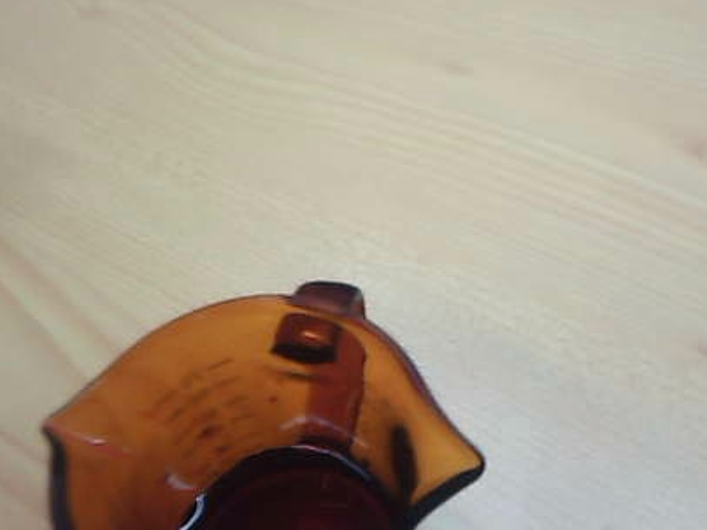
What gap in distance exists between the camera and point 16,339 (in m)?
0.227

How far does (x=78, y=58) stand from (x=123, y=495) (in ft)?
0.790

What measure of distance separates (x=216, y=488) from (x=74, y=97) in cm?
19.8

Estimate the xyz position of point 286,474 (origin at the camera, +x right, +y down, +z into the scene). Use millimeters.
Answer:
(-14, 45, 174)

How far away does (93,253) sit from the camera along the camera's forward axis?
0.248 meters

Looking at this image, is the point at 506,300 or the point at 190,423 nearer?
the point at 190,423

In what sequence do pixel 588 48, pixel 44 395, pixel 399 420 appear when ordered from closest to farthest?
pixel 399 420, pixel 44 395, pixel 588 48

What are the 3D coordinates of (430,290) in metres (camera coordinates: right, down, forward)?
(0.022, 0.007, 0.225)

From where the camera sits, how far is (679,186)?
0.800 feet

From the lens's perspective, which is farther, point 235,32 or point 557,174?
point 235,32

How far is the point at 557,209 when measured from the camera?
0.795 ft

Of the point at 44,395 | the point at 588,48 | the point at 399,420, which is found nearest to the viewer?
the point at 399,420

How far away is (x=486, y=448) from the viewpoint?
0.622ft

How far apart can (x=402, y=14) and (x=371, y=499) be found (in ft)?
0.725

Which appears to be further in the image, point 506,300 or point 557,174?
point 557,174

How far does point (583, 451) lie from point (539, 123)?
0.126 meters

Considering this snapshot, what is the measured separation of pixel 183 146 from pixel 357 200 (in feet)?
0.231

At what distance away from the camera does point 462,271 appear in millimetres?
228

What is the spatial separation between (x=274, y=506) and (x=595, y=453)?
7.5cm

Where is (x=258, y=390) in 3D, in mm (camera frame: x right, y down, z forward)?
(-18, 24, 155)

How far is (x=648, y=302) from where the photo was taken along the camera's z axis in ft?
0.703

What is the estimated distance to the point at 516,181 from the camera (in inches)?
9.95

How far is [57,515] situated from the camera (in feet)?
0.386
